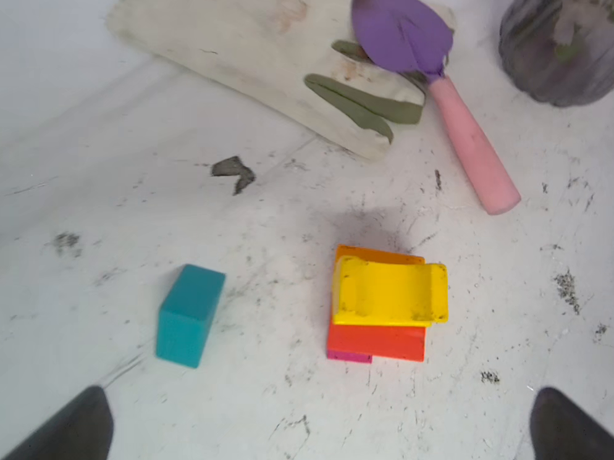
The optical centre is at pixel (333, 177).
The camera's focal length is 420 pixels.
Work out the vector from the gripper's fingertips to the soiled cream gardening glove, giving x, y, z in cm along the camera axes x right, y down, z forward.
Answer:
(-5.4, -17.0, 24.2)
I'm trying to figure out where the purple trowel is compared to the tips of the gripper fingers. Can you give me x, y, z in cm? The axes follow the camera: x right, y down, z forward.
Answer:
(6.2, -15.4, 22.8)
